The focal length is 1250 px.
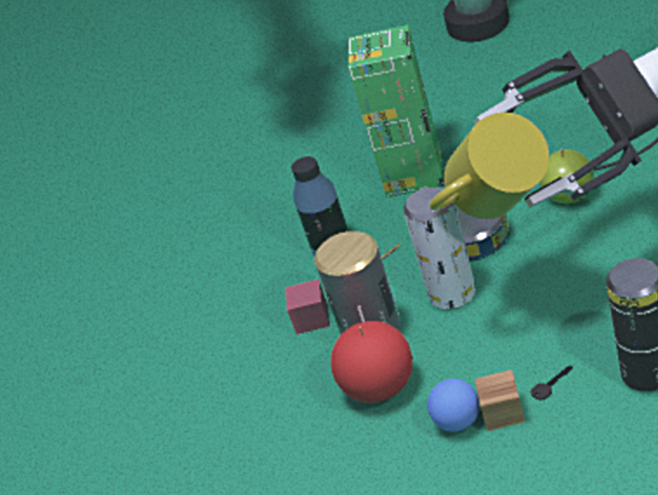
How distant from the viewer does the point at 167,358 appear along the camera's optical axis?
1413 millimetres

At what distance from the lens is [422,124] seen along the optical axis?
4.803ft

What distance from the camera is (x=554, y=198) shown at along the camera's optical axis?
1.418 m

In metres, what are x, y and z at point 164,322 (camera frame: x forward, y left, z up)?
(1.463, 0.188, -0.086)

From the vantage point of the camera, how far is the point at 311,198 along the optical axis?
1.415m

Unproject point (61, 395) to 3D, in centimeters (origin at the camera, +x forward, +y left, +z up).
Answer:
(141.3, 29.2, -16.2)

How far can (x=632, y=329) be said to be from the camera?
1134 millimetres

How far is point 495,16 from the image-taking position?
173.6 centimetres

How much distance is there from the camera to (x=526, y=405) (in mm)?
1219

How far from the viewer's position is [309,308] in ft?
4.476

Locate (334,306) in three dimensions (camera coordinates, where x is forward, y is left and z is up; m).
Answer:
(1.300, -0.006, -0.061)

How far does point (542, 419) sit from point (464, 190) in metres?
0.234

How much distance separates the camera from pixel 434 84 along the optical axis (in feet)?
5.580
